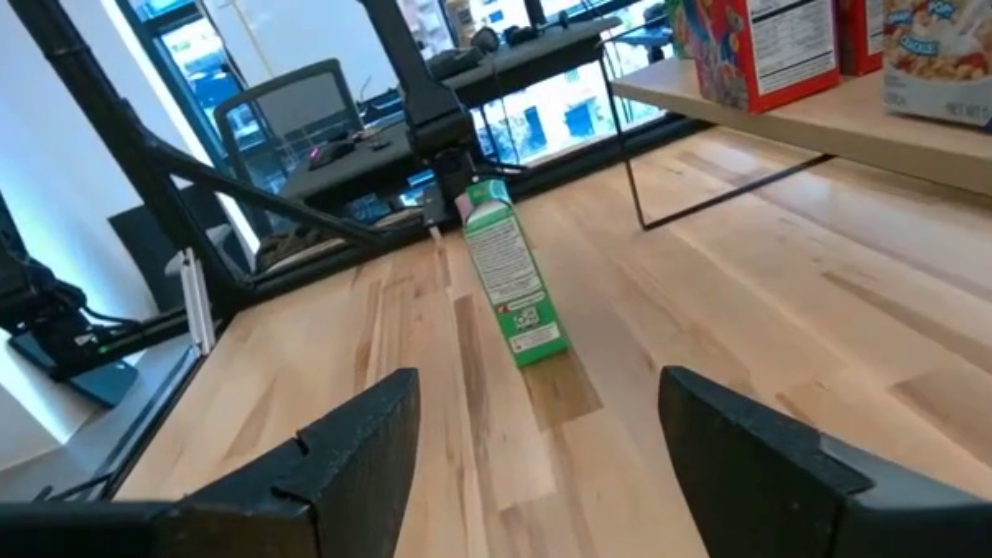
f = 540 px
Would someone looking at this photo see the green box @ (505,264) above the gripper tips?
yes

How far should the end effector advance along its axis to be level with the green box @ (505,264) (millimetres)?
251

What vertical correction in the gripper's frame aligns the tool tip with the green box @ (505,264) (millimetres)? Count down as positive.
+51

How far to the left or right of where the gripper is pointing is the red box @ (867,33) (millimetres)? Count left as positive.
-161

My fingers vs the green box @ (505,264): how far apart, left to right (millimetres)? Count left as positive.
+4

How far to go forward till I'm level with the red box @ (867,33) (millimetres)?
177

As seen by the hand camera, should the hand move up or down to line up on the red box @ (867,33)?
up

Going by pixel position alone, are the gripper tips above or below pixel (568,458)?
above

